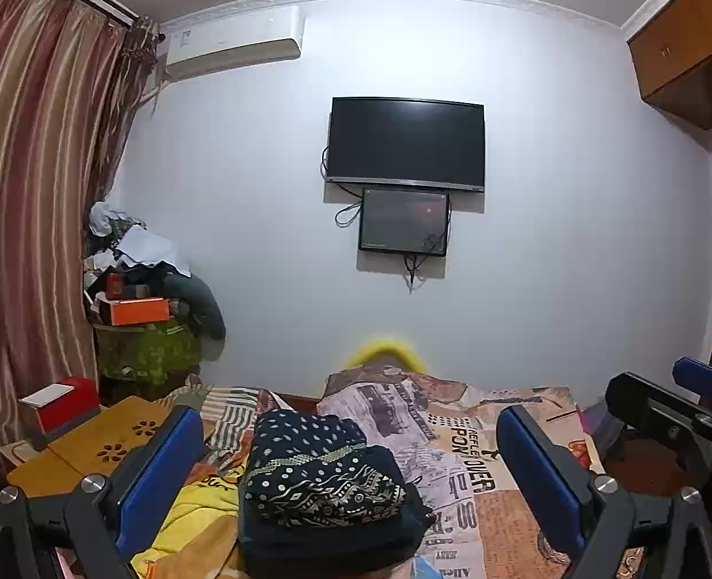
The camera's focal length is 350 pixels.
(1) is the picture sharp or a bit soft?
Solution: a bit soft and grainy
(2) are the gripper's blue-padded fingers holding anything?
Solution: no, they're open and not holding anything.
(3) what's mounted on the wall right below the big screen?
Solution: a smaller dark screen
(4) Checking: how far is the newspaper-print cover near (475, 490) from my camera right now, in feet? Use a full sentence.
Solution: The depth of the newspaper-print cover near (475, 490) is 1.7ft.
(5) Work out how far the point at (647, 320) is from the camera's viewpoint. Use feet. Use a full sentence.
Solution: From the lens, the point at (647, 320) is about 4.8ft away.
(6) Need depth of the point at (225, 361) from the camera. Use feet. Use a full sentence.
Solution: Measured from the camera, the point at (225, 361) is 6.0ft away.
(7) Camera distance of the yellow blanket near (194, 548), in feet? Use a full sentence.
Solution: The depth of the yellow blanket near (194, 548) is 1.2ft.
